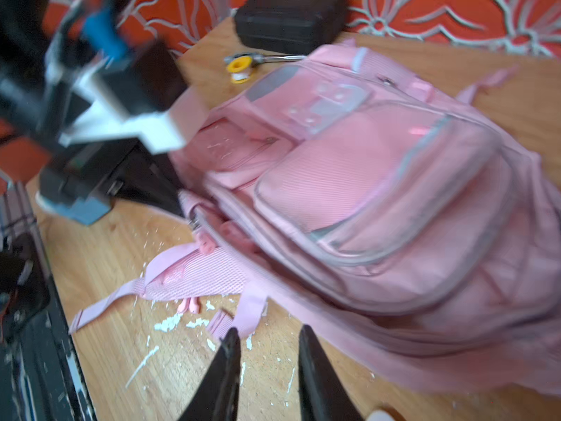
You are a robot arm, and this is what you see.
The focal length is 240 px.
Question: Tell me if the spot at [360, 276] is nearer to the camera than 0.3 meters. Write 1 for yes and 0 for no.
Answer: 1

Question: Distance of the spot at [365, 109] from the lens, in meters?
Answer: 0.288 meters

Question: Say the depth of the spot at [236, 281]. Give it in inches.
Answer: 11.1 inches

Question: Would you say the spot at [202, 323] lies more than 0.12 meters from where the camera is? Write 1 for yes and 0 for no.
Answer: 1

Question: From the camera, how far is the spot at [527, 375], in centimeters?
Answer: 18.3 centimeters

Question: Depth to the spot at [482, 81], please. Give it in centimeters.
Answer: 35.9 centimeters

